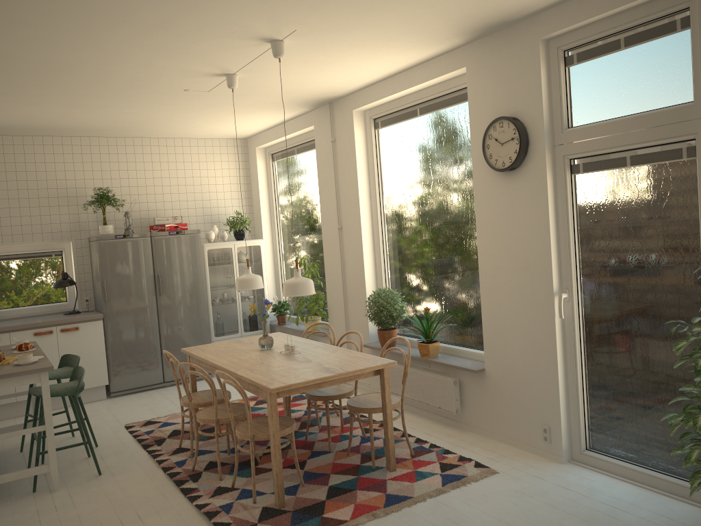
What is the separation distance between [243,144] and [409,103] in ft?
10.7

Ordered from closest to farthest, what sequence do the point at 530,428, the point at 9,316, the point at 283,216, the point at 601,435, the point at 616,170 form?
the point at 616,170
the point at 601,435
the point at 530,428
the point at 9,316
the point at 283,216

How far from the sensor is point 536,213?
398cm

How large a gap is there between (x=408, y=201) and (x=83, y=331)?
367cm

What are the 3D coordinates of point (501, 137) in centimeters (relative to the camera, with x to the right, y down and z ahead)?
(102, -81, 408)

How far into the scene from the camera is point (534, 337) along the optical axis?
13.4 ft

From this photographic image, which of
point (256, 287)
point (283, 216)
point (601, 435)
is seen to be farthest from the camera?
point (283, 216)

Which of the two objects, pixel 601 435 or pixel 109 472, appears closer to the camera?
pixel 601 435

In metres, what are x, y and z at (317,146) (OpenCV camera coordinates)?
(-0.34, -1.17, 6.35)

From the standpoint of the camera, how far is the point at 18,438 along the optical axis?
17.7 feet

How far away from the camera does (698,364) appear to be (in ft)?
8.64

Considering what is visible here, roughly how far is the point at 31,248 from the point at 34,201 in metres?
0.53

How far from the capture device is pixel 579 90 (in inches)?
148

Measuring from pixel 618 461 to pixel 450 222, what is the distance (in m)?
2.14

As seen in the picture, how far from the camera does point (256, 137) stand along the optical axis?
766cm

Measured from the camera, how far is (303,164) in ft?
23.1

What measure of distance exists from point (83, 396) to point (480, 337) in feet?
14.0

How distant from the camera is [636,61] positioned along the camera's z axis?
11.2 feet

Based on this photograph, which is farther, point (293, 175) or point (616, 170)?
point (293, 175)

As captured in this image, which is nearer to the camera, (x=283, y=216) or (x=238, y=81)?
(x=238, y=81)

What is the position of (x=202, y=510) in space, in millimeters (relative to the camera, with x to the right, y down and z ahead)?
(-880, 1502, 3619)

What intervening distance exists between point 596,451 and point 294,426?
194 centimetres

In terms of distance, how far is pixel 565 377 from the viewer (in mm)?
3984
